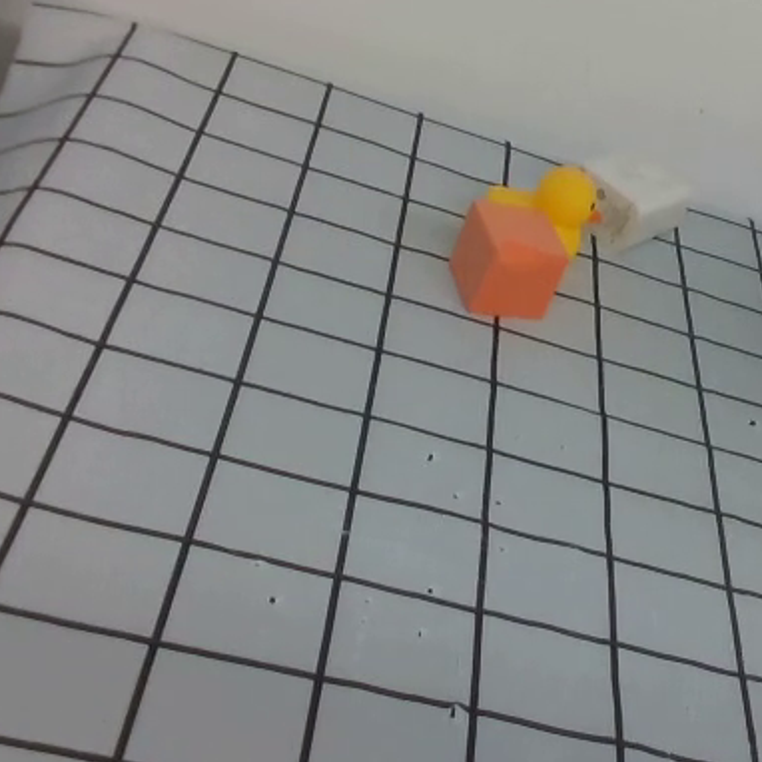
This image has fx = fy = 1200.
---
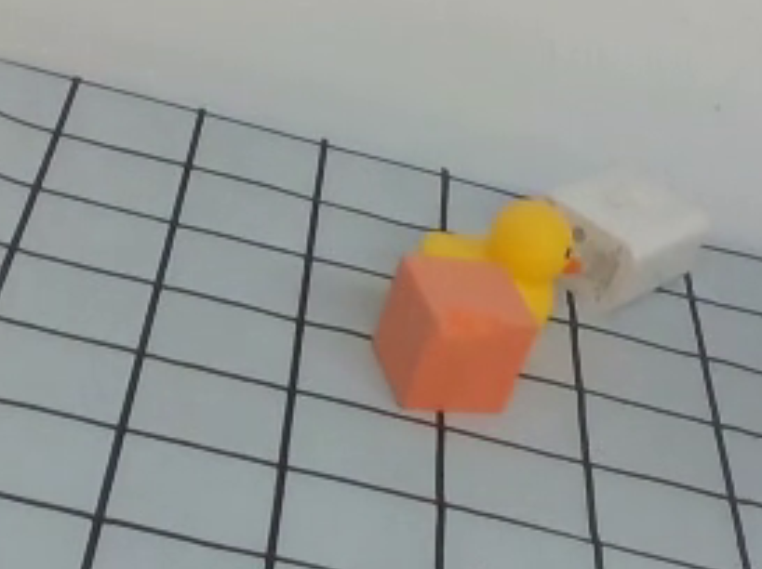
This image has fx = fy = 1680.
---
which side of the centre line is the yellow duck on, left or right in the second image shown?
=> right
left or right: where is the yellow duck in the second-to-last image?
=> right
